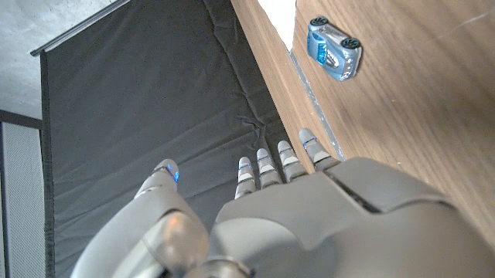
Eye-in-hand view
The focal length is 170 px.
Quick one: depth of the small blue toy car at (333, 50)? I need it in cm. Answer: 16.5 cm
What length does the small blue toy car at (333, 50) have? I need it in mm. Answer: 64 mm
